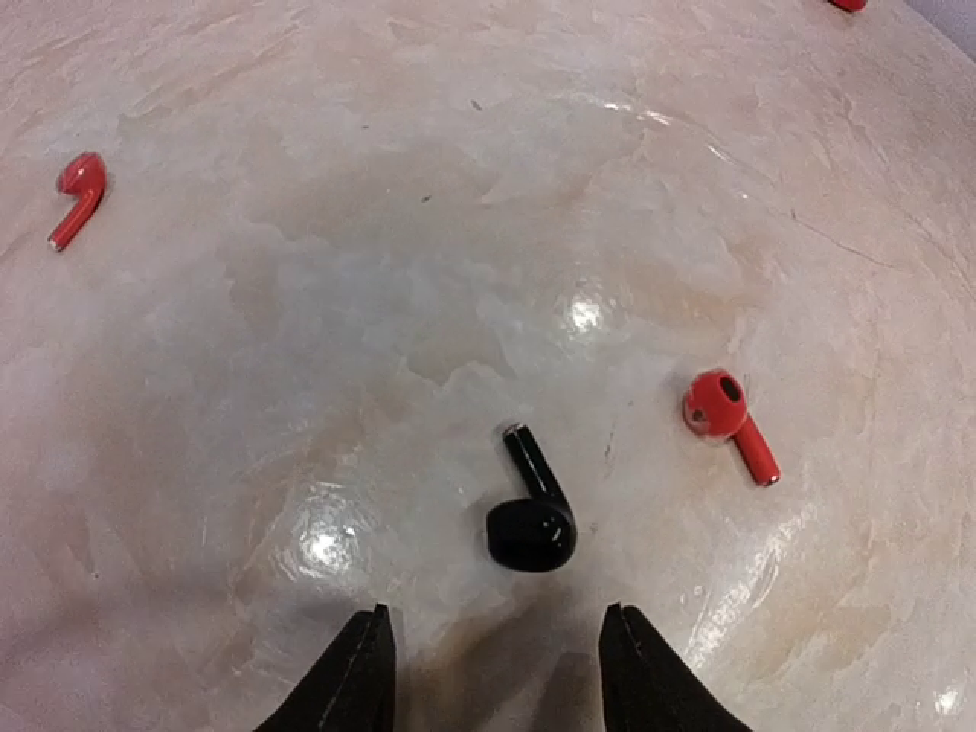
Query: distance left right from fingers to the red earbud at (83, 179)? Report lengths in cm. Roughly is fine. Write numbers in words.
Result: Left by thirteen centimetres.
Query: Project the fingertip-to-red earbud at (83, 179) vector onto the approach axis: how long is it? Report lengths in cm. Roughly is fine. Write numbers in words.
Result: Eight centimetres.
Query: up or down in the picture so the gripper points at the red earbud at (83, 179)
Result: Up.
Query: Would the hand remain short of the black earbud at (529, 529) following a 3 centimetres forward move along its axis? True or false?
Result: False.
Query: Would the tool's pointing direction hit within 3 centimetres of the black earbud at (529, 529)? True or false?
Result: True.
